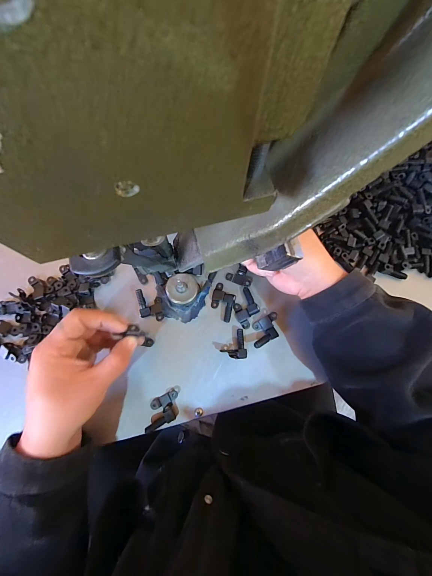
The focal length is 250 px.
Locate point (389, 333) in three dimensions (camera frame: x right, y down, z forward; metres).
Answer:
(0.166, 0.044, 0.240)

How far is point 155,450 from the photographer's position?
1.407ft

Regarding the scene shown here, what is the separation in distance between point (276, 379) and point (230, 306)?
0.105m

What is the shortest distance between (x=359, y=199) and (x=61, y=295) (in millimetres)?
416

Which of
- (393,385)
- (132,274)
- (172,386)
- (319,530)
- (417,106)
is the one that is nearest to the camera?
(417,106)

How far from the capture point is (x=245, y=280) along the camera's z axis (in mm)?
333

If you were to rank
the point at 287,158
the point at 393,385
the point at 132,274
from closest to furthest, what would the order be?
the point at 287,158, the point at 393,385, the point at 132,274

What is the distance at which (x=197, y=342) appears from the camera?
316 mm

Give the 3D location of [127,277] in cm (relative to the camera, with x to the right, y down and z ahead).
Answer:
(-11.7, -1.4, 33.3)

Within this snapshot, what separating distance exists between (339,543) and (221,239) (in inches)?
9.44

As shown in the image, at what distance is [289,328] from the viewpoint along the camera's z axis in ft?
1.064

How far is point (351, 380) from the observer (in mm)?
255

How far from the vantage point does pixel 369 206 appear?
0.335m

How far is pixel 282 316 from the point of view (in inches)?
12.90

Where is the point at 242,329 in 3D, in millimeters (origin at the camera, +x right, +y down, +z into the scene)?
(33, 52, 312)

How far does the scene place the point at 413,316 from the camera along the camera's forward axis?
24.7cm

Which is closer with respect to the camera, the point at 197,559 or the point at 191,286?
the point at 197,559

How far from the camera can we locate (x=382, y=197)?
0.346 metres

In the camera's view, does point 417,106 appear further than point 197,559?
No

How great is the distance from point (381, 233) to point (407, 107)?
0.305 m

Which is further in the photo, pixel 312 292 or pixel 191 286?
pixel 191 286

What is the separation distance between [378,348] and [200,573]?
23.8 cm
